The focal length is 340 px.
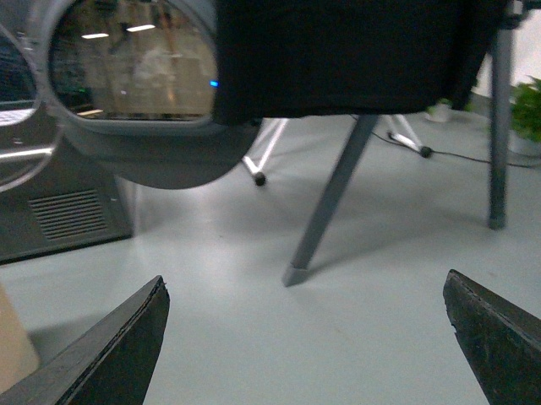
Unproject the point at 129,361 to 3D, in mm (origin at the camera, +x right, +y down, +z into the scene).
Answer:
(-32, 36, 77)

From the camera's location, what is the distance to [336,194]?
2.354 feet

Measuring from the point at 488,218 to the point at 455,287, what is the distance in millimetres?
1182

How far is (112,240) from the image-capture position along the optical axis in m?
1.008

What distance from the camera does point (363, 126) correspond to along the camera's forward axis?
0.627m

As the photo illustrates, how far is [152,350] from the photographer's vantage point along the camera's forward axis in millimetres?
89

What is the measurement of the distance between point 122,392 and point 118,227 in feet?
3.292

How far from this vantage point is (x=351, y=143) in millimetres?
655

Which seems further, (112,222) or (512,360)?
(112,222)

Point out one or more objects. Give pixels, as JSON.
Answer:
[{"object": "hamper", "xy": [13, 346]}, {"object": "potted plant", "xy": [528, 110]}, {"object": "white-legged rack", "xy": [255, 169]}, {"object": "floor cable", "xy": [461, 155]}]

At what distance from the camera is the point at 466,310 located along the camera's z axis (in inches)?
3.46

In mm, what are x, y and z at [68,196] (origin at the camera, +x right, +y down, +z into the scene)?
(-553, -28, 912)

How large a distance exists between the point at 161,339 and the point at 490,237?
3.940ft

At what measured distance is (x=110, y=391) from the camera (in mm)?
70

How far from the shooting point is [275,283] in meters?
0.874

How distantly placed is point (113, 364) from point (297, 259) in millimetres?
781
